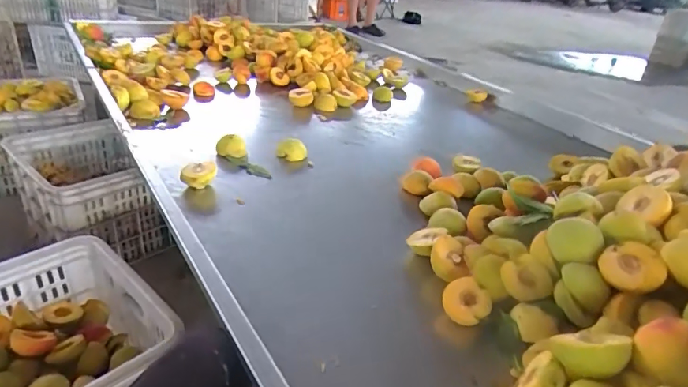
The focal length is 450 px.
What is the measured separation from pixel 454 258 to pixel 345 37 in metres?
1.602

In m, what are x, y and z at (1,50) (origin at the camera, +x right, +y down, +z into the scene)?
(-1.591, -0.662, 2.108)

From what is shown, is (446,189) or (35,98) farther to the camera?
(35,98)

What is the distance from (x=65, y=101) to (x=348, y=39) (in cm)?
112.7

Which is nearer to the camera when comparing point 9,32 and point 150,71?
point 150,71

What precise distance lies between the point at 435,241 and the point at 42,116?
1.321m

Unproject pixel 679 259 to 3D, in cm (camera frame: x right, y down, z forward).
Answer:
(36.5, 7.2, 49.3)

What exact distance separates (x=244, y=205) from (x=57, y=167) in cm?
83.3

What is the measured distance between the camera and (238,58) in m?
1.531

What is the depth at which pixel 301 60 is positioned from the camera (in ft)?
4.586

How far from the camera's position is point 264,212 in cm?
75.4

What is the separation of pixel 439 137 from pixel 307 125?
0.353 meters

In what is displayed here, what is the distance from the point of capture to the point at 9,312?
785mm

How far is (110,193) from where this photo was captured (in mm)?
1067

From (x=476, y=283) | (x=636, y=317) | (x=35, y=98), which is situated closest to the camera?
(x=636, y=317)

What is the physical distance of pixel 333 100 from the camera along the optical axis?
125.6 centimetres

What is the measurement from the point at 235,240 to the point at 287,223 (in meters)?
0.085

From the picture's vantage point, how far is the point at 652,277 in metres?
0.498

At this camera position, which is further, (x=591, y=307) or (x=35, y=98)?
(x=35, y=98)

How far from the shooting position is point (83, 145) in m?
1.296

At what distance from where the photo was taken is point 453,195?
0.812 meters

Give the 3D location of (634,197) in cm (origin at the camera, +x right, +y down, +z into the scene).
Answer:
(40.3, 0.6, 62.8)

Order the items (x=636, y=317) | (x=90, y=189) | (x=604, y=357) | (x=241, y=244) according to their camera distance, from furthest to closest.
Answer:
1. (x=90, y=189)
2. (x=241, y=244)
3. (x=636, y=317)
4. (x=604, y=357)
